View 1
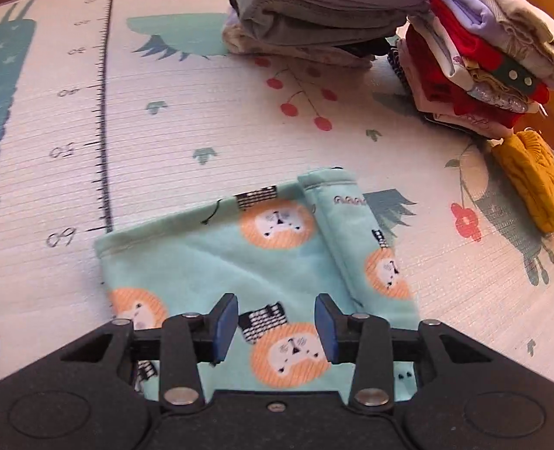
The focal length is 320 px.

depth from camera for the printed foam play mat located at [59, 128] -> Around 28.7 centimeters.
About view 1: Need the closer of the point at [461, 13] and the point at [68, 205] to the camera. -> The point at [68, 205].
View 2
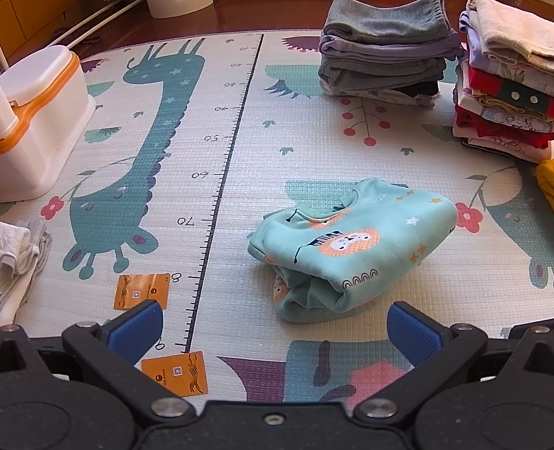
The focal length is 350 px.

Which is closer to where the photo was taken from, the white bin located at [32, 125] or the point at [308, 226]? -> The point at [308, 226].
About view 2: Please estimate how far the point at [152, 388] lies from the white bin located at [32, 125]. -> Around 73.8 centimeters.
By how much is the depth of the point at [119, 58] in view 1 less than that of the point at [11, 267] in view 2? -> 7.3 centimeters.
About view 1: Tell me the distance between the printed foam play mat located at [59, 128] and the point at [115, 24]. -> Around 24.6 centimeters.
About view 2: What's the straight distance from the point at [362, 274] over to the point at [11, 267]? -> Around 51.0 centimeters.
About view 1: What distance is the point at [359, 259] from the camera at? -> Around 26.8 centimeters.
